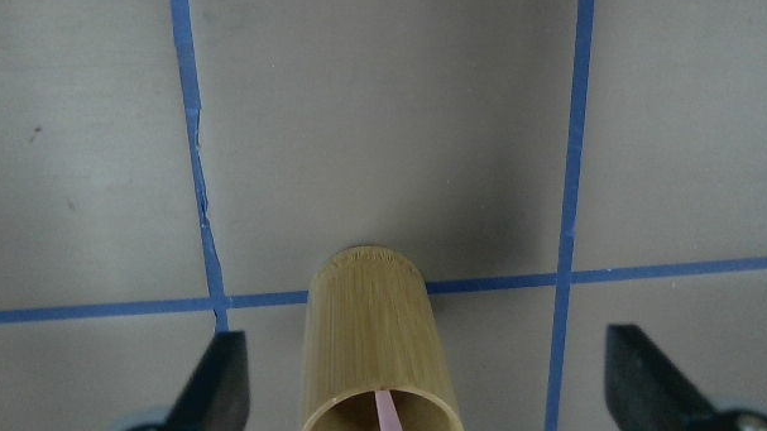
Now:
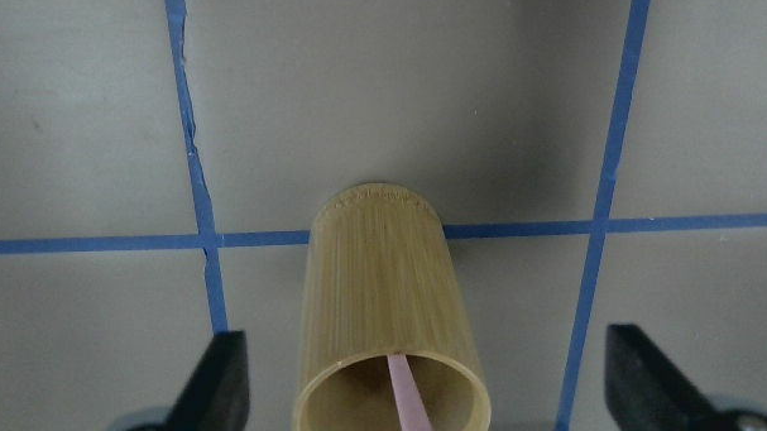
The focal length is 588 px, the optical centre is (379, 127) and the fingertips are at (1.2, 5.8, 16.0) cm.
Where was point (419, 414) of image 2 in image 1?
out of view
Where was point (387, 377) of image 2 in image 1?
[375, 415]
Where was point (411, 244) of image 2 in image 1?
[395, 297]
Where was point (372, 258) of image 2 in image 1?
[361, 310]
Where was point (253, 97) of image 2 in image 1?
[257, 175]
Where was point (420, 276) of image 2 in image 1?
[402, 323]
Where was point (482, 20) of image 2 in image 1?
[448, 105]
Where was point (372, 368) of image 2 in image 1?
[363, 410]
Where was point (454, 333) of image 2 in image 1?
[431, 370]
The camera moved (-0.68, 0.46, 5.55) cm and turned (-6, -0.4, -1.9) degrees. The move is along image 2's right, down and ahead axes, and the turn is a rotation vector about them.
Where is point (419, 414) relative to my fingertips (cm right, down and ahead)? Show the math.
Same point in image 1: out of view, so can't triangulate
Depth by eye ~ 17.7 cm
Right of the camera = (x - centre x) * depth / focal length = (419 - 379) * 17.7 / 588 = 1.2 cm
Down from the camera = (y - centre y) * depth / focal length = (414 - 127) * 17.7 / 588 = 8.6 cm
Offset = (right, down, depth) - fingertips = (1.2, 8.6, 17.7) - (1.2, 5.8, 16.0) = (0.0, 2.8, 1.7) cm
Between the fingers? no
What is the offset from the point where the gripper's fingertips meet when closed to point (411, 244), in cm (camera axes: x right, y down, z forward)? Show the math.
Same point in image 1: (395, 297)
Lens distortion: small
Without the rotation = (395, 297) rotated by (6, 0.4, 1.9) degrees = (394, 233)
Parallax in x = 394 - 411 = -17 px
Pixels from centre = 394 - 379 = 15 px
Depth = (focal length * move right - pixels from centre * move ahead) / parallax = (588 * (-0.68) - 15 * 5.55) / (-17) = (-399.84 - 83.25) / (-17) = -483.09 / (-17) = 28.4 cm
Right of the camera = (x - centre x) * depth / focal length = (411 - 379) * 28.4 / 588 = 1.5 cm
Down from the camera = (y - centre y) * depth / focal length = (244 - 127) * 28.4 / 588 = 5.7 cm
Offset = (right, down, depth) - fingertips = (1.5, 5.7, 28.4) - (1.2, 5.8, 16.0) = (0.3, -0.1, 12.4) cm
Between the fingers? no
